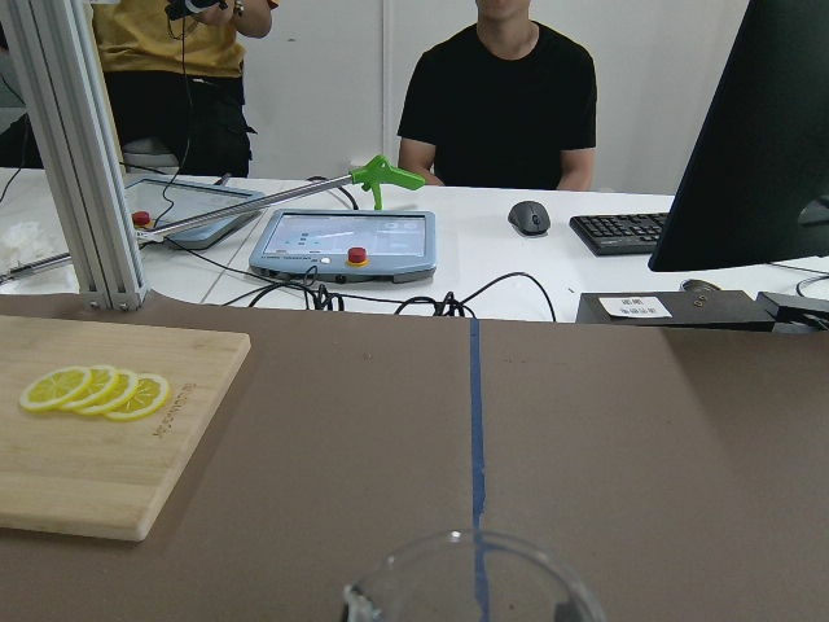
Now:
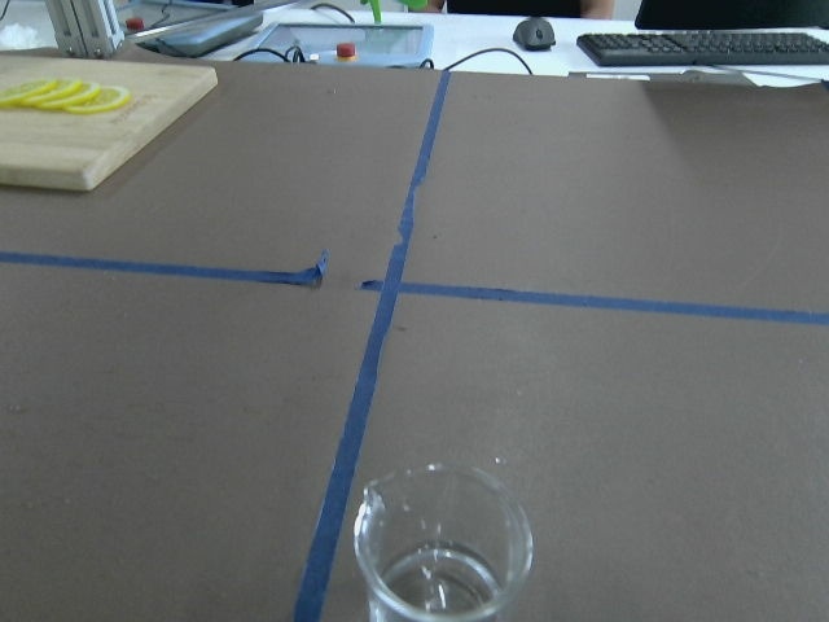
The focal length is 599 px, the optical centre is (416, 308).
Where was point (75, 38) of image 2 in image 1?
[101, 294]
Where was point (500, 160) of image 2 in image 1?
[554, 465]
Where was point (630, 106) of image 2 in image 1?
[659, 369]
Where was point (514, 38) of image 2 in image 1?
[510, 220]
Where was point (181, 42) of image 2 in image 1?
[188, 238]
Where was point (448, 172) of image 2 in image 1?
[507, 489]
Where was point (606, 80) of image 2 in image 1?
[629, 328]
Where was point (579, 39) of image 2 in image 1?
[572, 221]
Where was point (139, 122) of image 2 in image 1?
[185, 433]
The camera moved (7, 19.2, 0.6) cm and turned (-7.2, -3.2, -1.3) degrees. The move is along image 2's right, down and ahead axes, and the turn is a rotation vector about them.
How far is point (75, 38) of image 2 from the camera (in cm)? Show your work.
In image 1: (101, 294)
Lens distortion: small
Corrected for the turn = (101, 294) rotated by (7.2, 3.2, 1.3) degrees = (140, 213)
Parallax in y = 213 − 38 = 175 px
Pixels from centre = 213 − 308 = -95 px
Depth = (focal length × move down − pixels from centre × move ahead) / parallax = (599 × 19.2 − (-95) × 0.6) / 175 = (11500.8 − (-57)) / 175 = 11557.8 / 175 = 66.0 cm
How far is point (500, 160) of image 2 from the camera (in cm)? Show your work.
In image 1: (554, 465)
Lens distortion: small
Corrected for the turn = (554, 465) rotated by (7.2, 3.2, 1.3) degrees = (583, 392)
Parallax in y = 392 − 160 = 232 px
Pixels from centre = 392 − 308 = 84 px
Depth = (focal length × move down − pixels from centre × move ahead) / parallax = (599 × 19.2 − 84 × 0.6) / 232 = (11500.8 − 50.4) / 232 = 11450.4 / 232 = 49.4 cm
